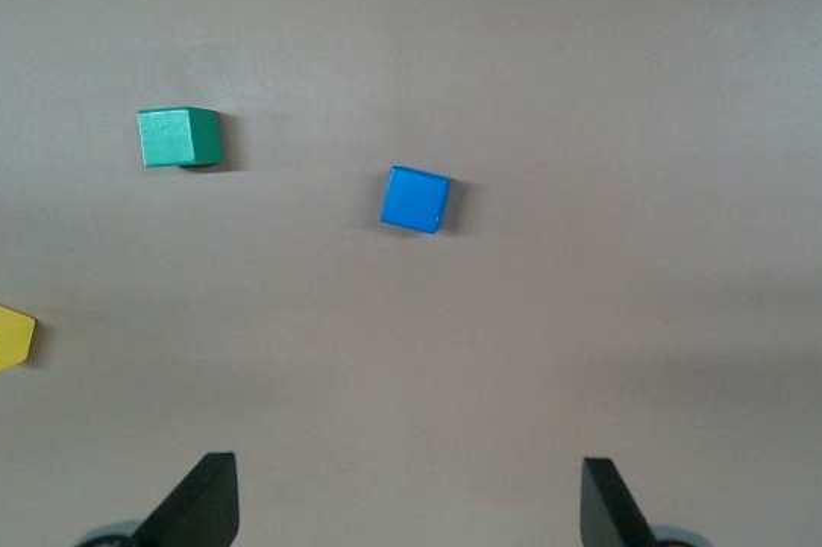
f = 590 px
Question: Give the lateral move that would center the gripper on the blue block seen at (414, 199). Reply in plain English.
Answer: Probably 2.0 centimetres to the left.

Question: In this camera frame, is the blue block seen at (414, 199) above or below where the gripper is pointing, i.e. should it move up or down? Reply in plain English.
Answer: Up, in the image.

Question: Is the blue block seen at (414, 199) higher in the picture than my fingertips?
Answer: Yes.

